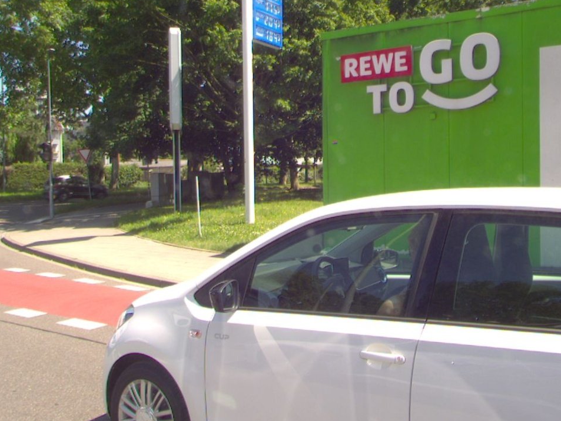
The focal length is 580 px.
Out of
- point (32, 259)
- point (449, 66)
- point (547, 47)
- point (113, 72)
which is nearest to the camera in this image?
point (547, 47)

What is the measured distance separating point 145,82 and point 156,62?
102cm

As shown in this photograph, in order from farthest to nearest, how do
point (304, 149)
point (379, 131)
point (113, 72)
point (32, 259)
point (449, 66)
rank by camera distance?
point (304, 149) → point (113, 72) → point (32, 259) → point (379, 131) → point (449, 66)

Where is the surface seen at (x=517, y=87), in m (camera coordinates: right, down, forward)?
(3.51, -1.75, 8.38)

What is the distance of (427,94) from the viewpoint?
9029mm

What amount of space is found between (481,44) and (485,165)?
5.76 ft

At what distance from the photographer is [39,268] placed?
10326 millimetres

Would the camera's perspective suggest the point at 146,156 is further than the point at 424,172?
Yes

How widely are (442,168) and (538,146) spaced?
1.45m

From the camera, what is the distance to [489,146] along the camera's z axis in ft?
28.4

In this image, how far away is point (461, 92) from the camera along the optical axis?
29.0ft

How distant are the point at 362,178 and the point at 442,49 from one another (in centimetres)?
242

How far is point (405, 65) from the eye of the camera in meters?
9.21

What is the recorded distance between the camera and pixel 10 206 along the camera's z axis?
103 ft

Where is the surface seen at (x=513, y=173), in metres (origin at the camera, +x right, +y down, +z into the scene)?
(3.47, -0.53, 8.50)

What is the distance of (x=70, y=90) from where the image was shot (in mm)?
42999

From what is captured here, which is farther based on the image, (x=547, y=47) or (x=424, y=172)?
(x=424, y=172)

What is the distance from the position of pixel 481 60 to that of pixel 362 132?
223 centimetres

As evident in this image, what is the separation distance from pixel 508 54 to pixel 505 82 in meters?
0.40

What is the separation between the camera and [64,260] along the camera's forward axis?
11078 mm

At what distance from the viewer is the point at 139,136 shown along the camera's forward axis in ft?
73.7

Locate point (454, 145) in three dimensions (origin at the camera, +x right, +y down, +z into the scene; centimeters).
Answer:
(274, -99, 897)

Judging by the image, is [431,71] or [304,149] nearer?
[431,71]
